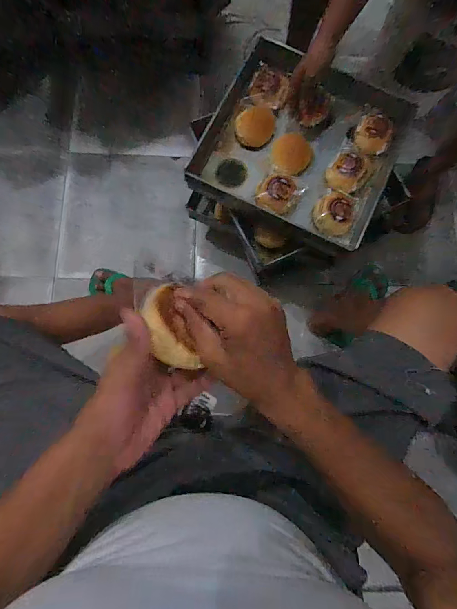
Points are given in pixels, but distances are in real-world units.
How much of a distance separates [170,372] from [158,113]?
3.494ft

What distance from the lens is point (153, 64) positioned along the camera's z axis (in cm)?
101.6

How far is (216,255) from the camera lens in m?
0.967

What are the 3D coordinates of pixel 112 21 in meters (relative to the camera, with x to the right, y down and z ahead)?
(-0.343, -0.838, 0.944)

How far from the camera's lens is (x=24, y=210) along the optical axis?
0.983m

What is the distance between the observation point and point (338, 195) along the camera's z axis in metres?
0.719

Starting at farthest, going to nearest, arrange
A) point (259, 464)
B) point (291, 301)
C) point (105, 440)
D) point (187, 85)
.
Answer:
point (187, 85) > point (291, 301) > point (259, 464) > point (105, 440)

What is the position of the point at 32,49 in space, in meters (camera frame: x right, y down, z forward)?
(-0.582, -0.760, 0.947)

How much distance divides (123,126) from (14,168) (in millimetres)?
367

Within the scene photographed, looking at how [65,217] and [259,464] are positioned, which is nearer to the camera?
[259,464]

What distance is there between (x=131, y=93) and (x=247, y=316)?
43.01 inches

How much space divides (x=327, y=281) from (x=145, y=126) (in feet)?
2.653

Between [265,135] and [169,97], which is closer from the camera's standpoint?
[265,135]

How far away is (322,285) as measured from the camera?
87.8 cm

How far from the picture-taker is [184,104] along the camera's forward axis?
3.604ft

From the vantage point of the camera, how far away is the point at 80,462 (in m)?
0.269

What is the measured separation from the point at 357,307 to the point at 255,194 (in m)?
0.442

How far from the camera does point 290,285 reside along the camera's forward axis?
896 millimetres

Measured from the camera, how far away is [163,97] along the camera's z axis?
107.3 centimetres

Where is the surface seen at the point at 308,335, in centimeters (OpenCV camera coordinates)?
(22.8, 8.9, 90.4)

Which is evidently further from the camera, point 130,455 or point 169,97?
point 169,97

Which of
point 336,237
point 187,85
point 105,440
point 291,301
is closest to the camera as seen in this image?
point 105,440

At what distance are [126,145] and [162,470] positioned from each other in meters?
1.027
